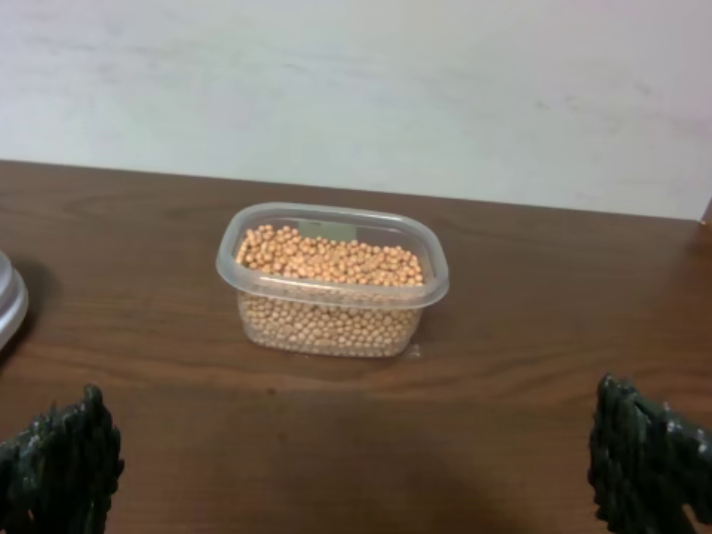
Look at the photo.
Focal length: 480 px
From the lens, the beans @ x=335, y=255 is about 37.5cm away.
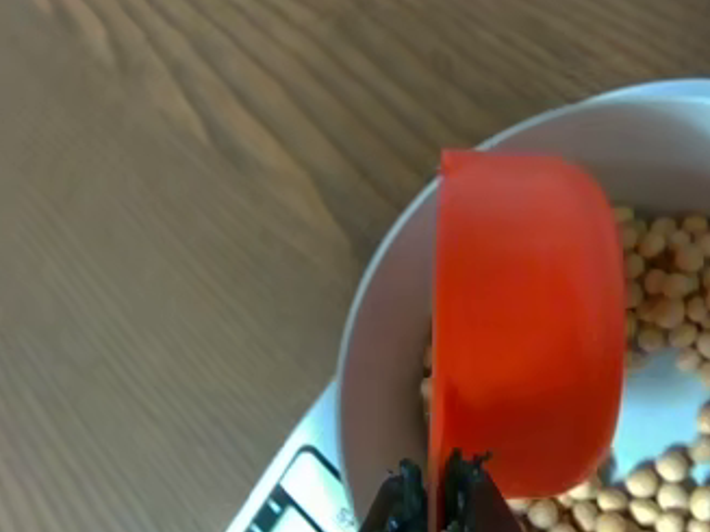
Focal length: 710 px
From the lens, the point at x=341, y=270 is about 25.6cm away.
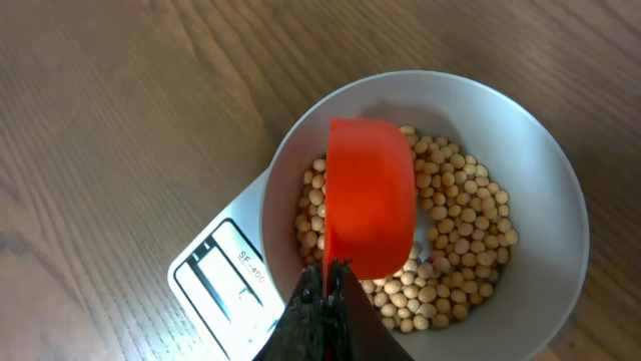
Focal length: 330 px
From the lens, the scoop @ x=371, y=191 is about 10.3cm away.
